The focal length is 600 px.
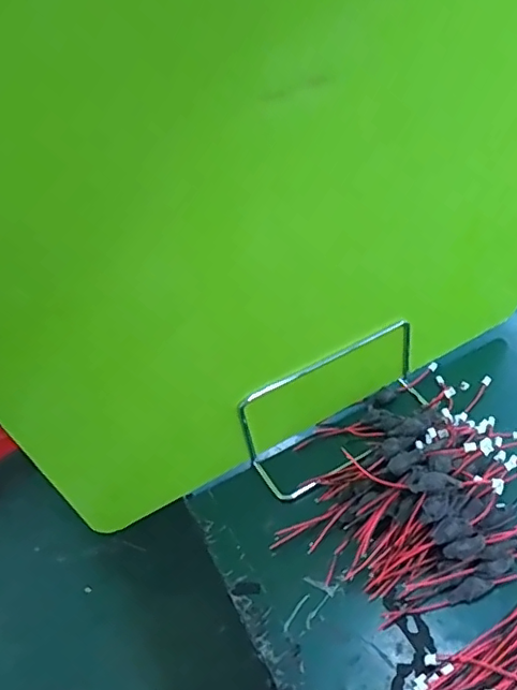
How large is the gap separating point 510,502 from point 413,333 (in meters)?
0.15

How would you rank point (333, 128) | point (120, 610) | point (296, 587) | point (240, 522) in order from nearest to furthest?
point (333, 128), point (296, 587), point (240, 522), point (120, 610)

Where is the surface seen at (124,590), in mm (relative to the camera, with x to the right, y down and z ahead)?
(-257, 483, 1161)

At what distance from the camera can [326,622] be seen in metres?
0.38

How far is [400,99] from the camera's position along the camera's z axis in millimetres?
338

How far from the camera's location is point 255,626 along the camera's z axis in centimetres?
38.1

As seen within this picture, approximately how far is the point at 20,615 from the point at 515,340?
3.474 ft

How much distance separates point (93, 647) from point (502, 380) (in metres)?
0.96

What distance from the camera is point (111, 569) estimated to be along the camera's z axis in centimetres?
119.6

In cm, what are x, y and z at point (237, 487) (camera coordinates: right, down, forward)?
(-1.5, 11.3, 46.2)

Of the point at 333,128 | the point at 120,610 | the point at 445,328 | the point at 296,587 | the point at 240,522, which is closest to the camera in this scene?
the point at 333,128

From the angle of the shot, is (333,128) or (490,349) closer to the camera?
(333,128)

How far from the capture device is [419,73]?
33.2 centimetres

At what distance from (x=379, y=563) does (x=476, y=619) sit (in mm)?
72

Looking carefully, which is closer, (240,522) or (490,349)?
(240,522)

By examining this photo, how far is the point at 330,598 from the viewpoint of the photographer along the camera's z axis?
1.265 ft

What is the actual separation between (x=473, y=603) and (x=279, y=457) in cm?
18.3

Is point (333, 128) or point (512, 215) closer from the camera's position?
point (333, 128)

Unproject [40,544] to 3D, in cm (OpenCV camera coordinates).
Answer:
(-43.9, 41.2, 124.4)

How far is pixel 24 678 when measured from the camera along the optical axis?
3.475ft

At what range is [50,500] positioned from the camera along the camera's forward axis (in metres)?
1.32

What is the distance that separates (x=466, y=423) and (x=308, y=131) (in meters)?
0.23

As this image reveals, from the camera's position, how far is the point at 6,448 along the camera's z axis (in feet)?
4.20
